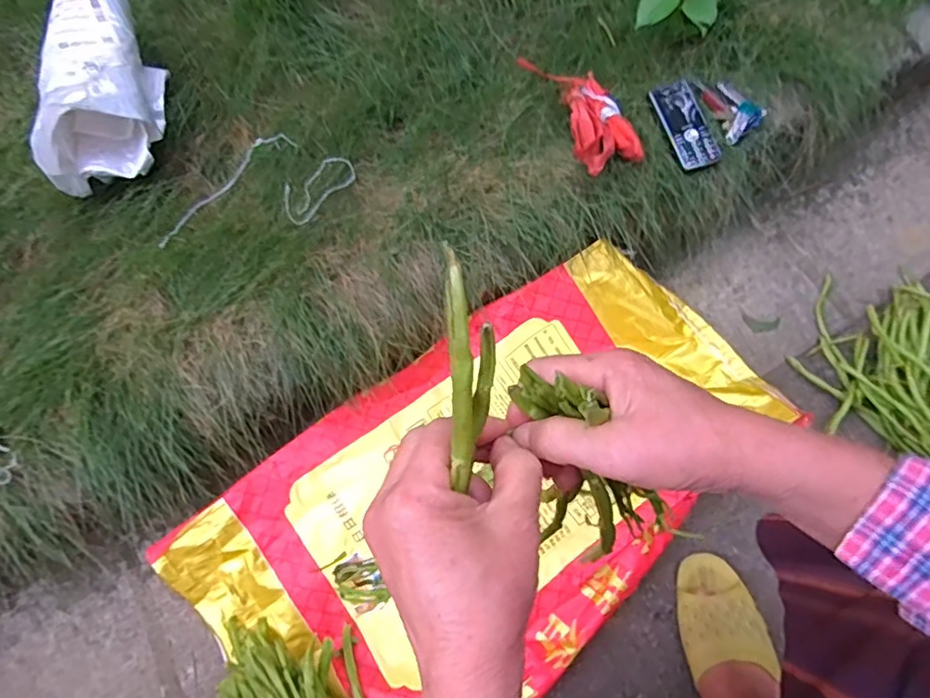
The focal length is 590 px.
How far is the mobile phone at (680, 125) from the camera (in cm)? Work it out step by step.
Edges: (667, 84), (705, 168)
Physical span across the view ≈ 12.3 cm
Span in pixels = √((705 - 667)² + (168 - 84)²) = 92 px
Distance from the camera = focal length × physical span / span in pixels = 590 × 12.3 / 92 = 78.9 cm
